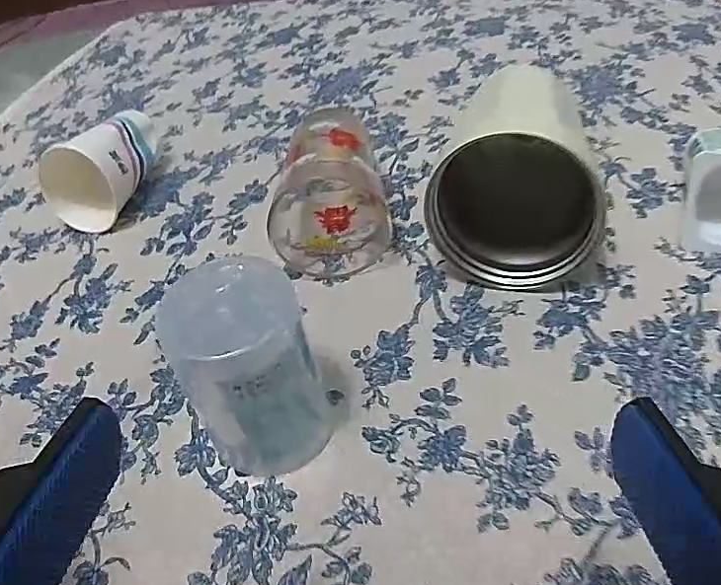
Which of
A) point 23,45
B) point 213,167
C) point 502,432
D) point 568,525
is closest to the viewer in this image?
point 568,525

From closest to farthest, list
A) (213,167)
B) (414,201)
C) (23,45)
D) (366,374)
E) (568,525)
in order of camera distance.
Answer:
(568,525) < (366,374) < (414,201) < (213,167) < (23,45)

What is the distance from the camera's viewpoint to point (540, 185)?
12.38 inches

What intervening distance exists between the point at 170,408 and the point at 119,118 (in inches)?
9.64

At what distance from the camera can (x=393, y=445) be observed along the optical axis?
0.859ft

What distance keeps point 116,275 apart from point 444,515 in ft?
0.85

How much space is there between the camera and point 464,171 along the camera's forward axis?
30.4 centimetres

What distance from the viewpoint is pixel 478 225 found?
321 mm

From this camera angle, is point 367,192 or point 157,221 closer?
point 367,192

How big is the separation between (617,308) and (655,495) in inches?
8.52

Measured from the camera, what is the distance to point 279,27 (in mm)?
671

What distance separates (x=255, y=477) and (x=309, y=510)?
3.0 centimetres

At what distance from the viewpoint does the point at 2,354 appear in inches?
13.01

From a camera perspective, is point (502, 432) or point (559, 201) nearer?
point (502, 432)

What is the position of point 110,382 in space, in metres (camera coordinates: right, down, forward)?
(-0.135, 0.050, 0.307)

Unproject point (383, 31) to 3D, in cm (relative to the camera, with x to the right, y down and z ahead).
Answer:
(2.5, -28.1, 61.3)

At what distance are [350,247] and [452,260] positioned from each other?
2.66 inches

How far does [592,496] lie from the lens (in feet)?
0.74

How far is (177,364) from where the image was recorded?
0.701ft

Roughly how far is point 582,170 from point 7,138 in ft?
1.91

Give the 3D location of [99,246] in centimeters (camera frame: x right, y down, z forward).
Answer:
(-18.4, -3.0, 40.0)

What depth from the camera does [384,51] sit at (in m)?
0.57

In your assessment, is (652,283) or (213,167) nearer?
(652,283)
